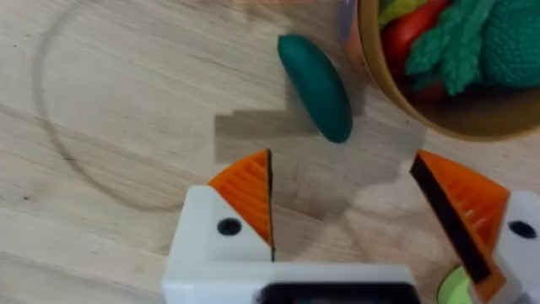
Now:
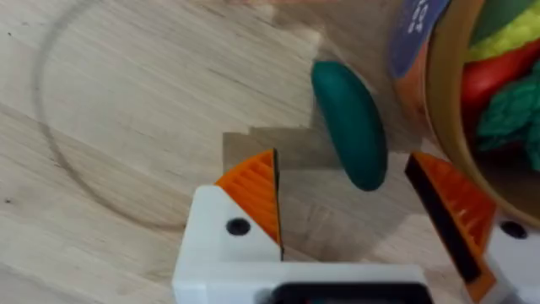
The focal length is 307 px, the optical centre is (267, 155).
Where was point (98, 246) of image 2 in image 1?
[111, 229]
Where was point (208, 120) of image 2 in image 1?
[196, 100]
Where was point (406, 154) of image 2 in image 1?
[368, 109]
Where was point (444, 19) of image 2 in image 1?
out of view
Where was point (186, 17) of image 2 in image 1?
[165, 12]
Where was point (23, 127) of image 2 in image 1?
[33, 127]
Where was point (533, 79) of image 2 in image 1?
[438, 25]
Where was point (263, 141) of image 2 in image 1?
[245, 113]
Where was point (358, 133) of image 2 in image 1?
[322, 92]
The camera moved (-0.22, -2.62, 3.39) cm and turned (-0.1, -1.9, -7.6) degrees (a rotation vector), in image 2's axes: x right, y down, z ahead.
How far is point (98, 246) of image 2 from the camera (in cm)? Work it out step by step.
Same point in image 1: (111, 229)
Lens distortion: small
Without the rotation = (111, 229) rotated by (0.1, 1.9, 7.6) degrees = (115, 207)
Parallax in y = 207 - 246 = -39 px
Pixels from centre = 207 - 155 = 52 px
Depth = (focal length * move down - pixels from centre * move ahead) / parallax = (307 * (-2.62) - 52 * 3.39) / (-39) = (-804.34 - 176.28) / (-39) = -980.62 / (-39) = 25.1 cm
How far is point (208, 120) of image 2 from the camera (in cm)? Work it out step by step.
Same point in image 1: (196, 100)
Lens distortion: small
Without the rotation = (196, 100) rotated by (0.1, 1.9, 7.6) degrees = (214, 92)
Parallax in y = 92 - 120 = -28 px
Pixels from centre = 92 - 155 = -63 px
Depth = (focal length * move down - pixels from centre * move ahead) / parallax = (307 * (-2.62) - (-63) * 3.39) / (-28) = (-804.34 - (-213.57)) / (-28) = -590.77 / (-28) = 21.1 cm
